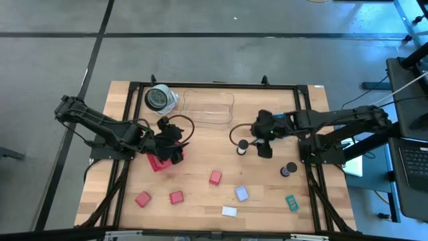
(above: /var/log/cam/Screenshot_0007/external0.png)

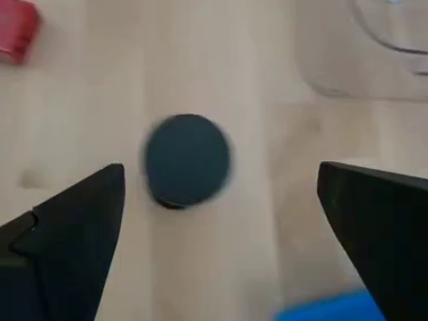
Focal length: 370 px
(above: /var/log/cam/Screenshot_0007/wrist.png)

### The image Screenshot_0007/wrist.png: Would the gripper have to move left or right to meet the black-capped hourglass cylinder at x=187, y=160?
left

